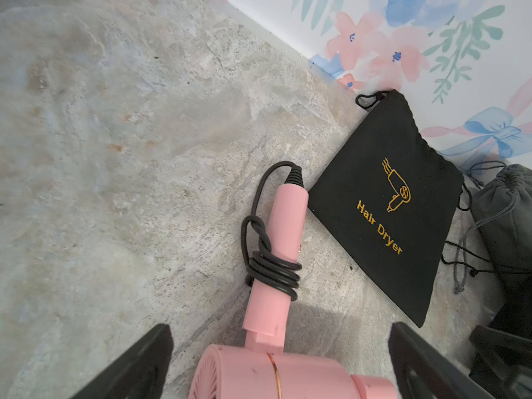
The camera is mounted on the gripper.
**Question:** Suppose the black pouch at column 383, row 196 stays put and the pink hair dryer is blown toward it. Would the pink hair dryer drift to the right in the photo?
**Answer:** yes

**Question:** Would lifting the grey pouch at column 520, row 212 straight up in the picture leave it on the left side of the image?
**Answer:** no

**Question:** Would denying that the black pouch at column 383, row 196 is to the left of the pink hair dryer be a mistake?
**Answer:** no

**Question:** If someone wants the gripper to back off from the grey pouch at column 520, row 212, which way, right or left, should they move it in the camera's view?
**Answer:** left

